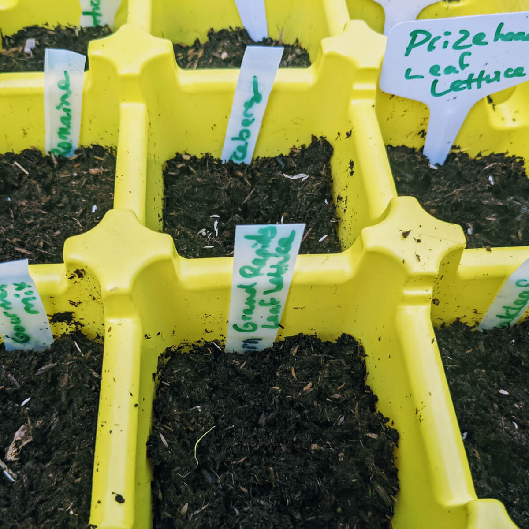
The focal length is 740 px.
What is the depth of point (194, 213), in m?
0.209
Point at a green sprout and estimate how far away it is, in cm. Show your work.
Position in the image: (195, 450)
Opposite edges: (182, 477), (212, 426)
Apparent size = √((212 - 182)² + (477 - 426)²) = 59 px
Actual size ≈ 1.4 cm
Distance from the camera = focal length × actual size / apparent size = 740 × 1.4 / 59 = 17.6 cm
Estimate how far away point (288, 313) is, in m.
0.182
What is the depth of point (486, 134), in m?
0.225
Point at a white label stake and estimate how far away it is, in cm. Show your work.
Position in the image: (261, 283)
Opposite edges: (245, 350), (274, 224)
Apparent size = √((274 - 245)² + (350 - 224)²) = 129 px
Actual size ≈ 3.0 cm
Distance from the camera = focal length × actual size / apparent size = 740 × 3.0 / 129 = 17.2 cm
